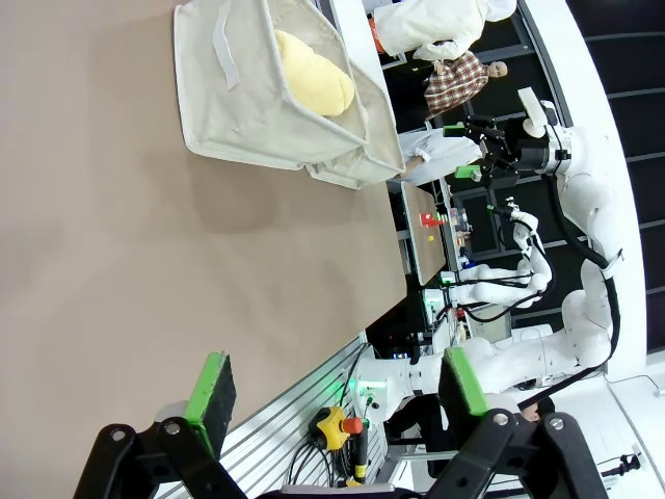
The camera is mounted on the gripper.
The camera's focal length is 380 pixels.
the point at (221, 208) vs the point at (543, 312), which is further away
Reply in plain English.
Answer:
My answer is the point at (543, 312).
the point at (368, 215) vs the point at (149, 460), which is further away
Reply in plain English.
Answer:
My answer is the point at (368, 215).
the point at (229, 56) vs the point at (288, 261), which is further away
Reply in plain English.
Answer:
My answer is the point at (288, 261).
Is the point at (209, 16) less than 700 millimeters away from where the picture was taken? Answer yes or no.
Answer:
Yes.
how far is it the point at (209, 16) to the point at (229, 56)
No need to be exact. Reply in plain English.
Answer:
77 millimeters or so.
Checking: how far is the point at (288, 261) from the point at (543, 312)? No need to be exact. Reply in plain English.
Answer:
My estimate is 4271 millimeters.
